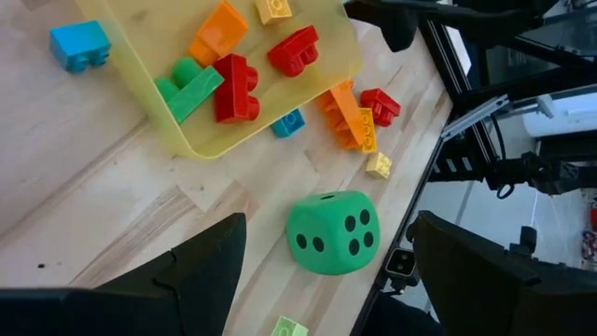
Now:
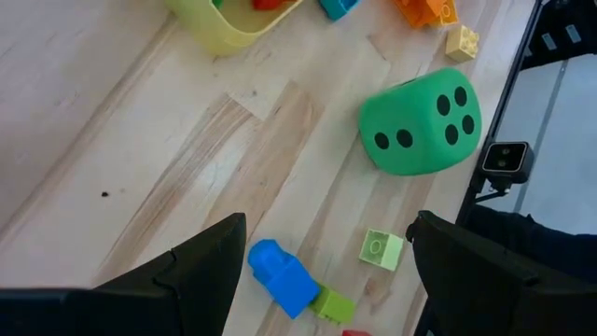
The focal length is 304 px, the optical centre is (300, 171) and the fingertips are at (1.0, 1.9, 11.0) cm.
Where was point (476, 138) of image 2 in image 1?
[374, 250]
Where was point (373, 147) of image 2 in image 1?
[294, 245]
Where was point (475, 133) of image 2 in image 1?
[373, 246]
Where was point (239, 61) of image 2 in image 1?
[194, 160]
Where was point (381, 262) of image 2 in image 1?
out of view
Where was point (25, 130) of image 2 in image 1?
out of view
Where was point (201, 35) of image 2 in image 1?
[166, 140]
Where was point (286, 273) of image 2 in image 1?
out of view
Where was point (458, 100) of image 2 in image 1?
[362, 220]
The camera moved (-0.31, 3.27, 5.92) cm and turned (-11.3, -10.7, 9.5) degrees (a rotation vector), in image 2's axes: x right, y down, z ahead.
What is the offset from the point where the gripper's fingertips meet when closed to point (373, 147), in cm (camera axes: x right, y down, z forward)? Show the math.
In image 1: (294, 245)
Lens distortion: small
Without the rotation = (294, 245) rotated by (11.3, 10.7, -9.5) degrees = (358, 180)
Disparity in y = 180 - 147 = 33 px
Pixels from centre = 180 - 171 = 9 px
Depth = (focal length * move down - pixels from centre * move ahead) / disparity = (304 * 3.27 - 9 * 5.92) / 33 = (994.08 - 53.28) / 33 = 940.8 / 33 = 28.5 cm
Right of the camera = (x - centre x) * depth / focal length = (373 - 300) * 28.5 / 304 = 6.8 cm
Down from the camera = (y - centre y) * depth / focal length = (147 - 171) * 28.5 / 304 = -2.2 cm
Offset = (right, down, depth) - fingertips = (6.8, -2.2, 28.5) - (1.0, 1.9, 11.0) = (5.8, -4.1, 17.5) cm
Between the fingers? no
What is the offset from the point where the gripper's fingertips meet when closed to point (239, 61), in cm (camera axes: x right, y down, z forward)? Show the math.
In image 1: (194, 160)
Lens distortion: small
Without the rotation = (194, 160) rotated by (11.3, 10.7, -9.5) degrees = (248, 114)
Disparity in y = 114 - 61 = 53 px
Pixels from centre = 114 - 171 = -57 px
Depth = (focal length * move down - pixels from centre * move ahead) / disparity = (304 * 3.27 - (-57) * 5.92) / 53 = (994.08 - (-337.44)) / 53 = 1331.52 / 53 = 25.1 cm
Right of the camera = (x - centre x) * depth / focal length = (239 - 300) * 25.1 / 304 = -5.0 cm
Down from the camera = (y - centre y) * depth / focal length = (61 - 171) * 25.1 / 304 = -9.1 cm
Offset = (right, down, depth) - fingertips = (-5.0, -9.1, 25.1) - (1.0, 1.9, 11.0) = (-6.0, -11.0, 14.1) cm
Between the fingers? no
